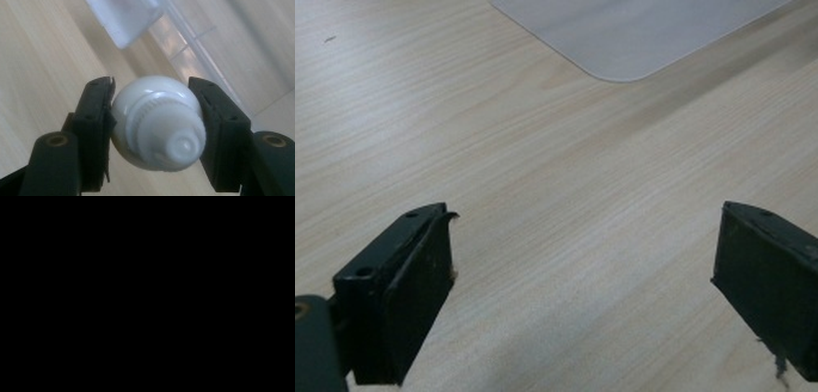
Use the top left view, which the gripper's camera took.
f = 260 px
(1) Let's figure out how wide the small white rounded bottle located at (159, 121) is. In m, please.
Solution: 0.027
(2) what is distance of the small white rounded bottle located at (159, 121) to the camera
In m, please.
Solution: 0.071
